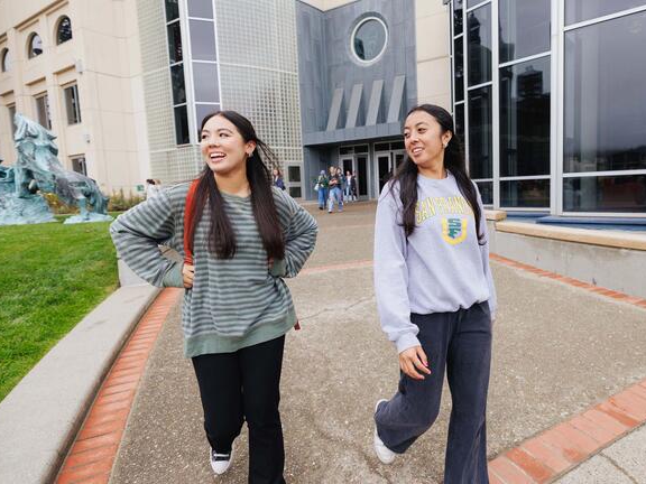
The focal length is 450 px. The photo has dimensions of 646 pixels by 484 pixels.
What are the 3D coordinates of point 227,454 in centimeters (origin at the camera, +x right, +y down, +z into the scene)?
(-49, 110, 241)

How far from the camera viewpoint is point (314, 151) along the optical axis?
23931 millimetres

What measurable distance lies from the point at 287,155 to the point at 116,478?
21164 millimetres

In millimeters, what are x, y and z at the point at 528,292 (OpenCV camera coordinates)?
(2492, 617, 5284)

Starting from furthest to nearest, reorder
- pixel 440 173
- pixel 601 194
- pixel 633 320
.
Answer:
1. pixel 601 194
2. pixel 633 320
3. pixel 440 173

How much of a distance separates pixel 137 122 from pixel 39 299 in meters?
20.0

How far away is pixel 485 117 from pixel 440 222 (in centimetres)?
852

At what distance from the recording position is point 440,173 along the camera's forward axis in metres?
2.06

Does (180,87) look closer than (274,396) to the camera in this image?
No

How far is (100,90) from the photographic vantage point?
2300cm

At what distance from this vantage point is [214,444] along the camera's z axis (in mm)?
2308

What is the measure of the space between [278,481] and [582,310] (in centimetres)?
377

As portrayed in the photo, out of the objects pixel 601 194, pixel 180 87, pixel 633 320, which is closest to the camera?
pixel 633 320

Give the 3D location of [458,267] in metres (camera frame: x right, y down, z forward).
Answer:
(0.58, 0.11, 1.88)

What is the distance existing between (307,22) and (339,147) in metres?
6.26

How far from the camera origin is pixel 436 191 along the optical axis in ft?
6.52

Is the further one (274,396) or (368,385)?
(368,385)

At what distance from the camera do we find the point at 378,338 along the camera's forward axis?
13.6 feet

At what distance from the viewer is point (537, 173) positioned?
7.85 meters

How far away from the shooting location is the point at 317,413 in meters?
2.97

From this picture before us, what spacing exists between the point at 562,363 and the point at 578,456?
4.04ft

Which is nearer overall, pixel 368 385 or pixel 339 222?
pixel 368 385

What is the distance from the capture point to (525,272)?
629cm
